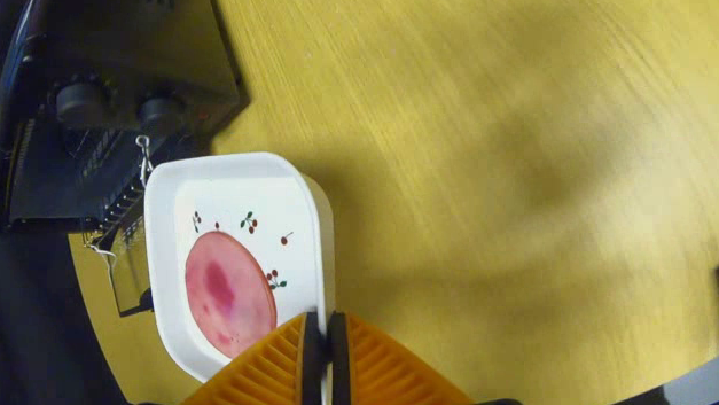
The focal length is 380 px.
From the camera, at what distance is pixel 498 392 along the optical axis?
0.659ft

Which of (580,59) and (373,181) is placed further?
(373,181)

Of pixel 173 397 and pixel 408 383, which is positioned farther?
pixel 173 397

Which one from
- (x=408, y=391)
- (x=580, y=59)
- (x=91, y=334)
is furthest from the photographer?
(x=91, y=334)

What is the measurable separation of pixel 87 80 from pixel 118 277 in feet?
1.363

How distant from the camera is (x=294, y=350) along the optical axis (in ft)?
0.403

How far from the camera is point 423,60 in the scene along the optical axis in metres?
0.203

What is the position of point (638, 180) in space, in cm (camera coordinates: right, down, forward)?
(14.1, -0.8, 15.1)

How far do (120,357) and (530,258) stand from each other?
0.707 meters

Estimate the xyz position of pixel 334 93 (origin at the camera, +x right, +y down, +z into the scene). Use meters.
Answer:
(-0.016, -0.083, 0.239)

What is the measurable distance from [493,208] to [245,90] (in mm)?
218

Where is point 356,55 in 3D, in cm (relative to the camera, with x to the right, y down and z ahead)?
(-0.1, -10.8, 22.6)

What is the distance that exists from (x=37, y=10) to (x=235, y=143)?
204 mm

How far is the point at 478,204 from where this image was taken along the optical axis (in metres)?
0.200

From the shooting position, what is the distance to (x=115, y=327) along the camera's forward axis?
52.1cm

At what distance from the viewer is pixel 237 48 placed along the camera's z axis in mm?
285

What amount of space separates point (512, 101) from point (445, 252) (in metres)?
0.104

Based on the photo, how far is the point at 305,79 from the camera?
25.1 centimetres

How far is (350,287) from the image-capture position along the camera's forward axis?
253 millimetres

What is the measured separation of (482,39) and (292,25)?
5.73 inches

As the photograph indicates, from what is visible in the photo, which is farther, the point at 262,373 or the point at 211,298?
the point at 211,298

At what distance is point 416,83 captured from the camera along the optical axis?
20.8 cm

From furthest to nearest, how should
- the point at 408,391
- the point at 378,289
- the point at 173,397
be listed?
the point at 173,397, the point at 378,289, the point at 408,391
